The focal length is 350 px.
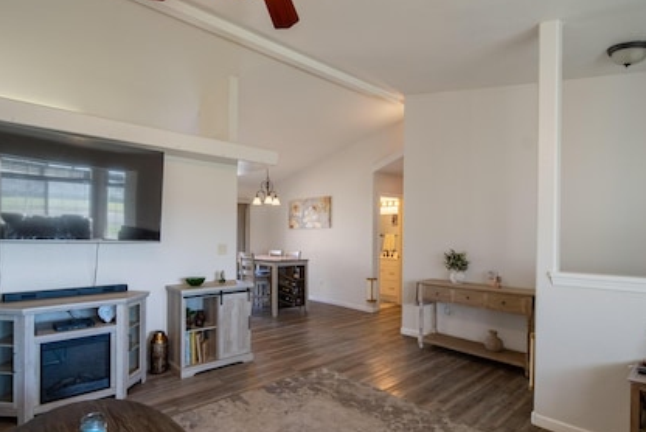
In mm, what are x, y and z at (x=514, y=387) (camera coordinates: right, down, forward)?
(1670, 1544, 3305)

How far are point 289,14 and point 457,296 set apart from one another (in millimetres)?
3302

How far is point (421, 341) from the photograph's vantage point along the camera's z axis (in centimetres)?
430

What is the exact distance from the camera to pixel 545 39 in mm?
2864

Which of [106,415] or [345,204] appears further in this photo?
[345,204]

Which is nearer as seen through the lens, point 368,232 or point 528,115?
point 528,115

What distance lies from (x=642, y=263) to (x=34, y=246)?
519 cm

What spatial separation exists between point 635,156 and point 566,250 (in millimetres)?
991

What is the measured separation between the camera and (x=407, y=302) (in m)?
4.82

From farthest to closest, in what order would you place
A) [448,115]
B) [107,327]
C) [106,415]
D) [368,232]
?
[368,232], [448,115], [107,327], [106,415]

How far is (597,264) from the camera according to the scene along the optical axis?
3.65m

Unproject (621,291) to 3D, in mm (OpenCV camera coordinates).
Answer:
(1885, 498, 2506)

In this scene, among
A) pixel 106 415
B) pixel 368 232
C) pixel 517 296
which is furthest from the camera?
pixel 368 232

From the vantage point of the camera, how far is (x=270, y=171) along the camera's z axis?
740 centimetres

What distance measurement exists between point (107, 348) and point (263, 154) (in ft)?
7.72

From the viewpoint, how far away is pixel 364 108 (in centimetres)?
530

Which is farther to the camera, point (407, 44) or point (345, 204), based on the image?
point (345, 204)

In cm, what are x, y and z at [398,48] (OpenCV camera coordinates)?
(64, -149, 340)

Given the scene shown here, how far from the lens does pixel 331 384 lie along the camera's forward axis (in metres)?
3.06

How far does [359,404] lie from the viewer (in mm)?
2722

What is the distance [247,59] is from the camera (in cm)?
364

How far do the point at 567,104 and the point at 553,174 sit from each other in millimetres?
1565

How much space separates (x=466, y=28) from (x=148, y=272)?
344 cm
